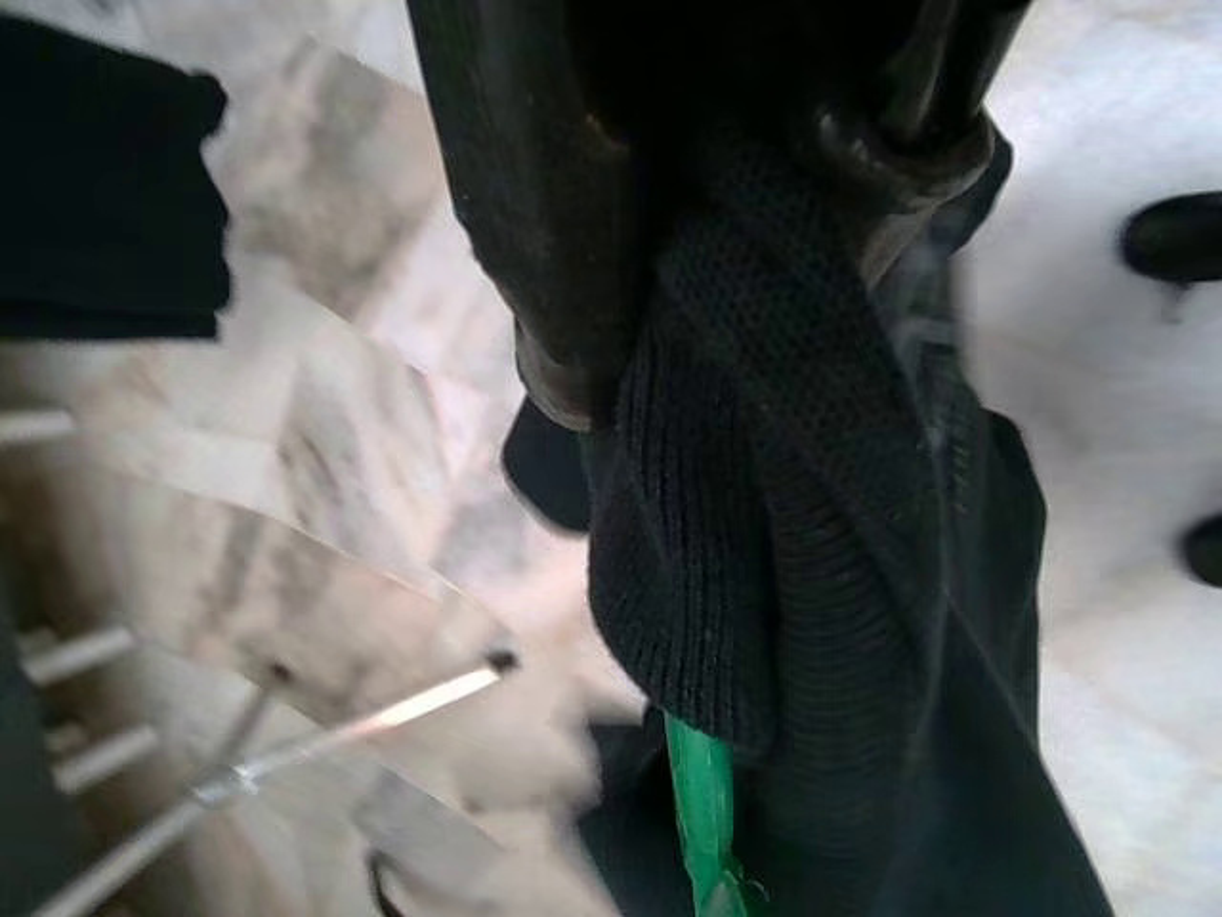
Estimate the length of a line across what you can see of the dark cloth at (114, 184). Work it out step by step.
Real size ≈ 29.3 cm
Edge pixels: (114, 50), (114, 337)
Apparent size = 337 − 50 = 287 px
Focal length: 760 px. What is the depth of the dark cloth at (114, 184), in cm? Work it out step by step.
Depth = focal length × real size / apparent size = 760 × 29.3 / 287 = 77.6 cm
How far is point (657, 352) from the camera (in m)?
0.065
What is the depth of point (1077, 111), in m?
0.634
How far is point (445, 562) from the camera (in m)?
1.021
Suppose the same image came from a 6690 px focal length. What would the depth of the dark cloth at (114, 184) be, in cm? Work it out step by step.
Depth = focal length × real size / apparent size = 6690 × 29.3 / 287 = 683.0 cm
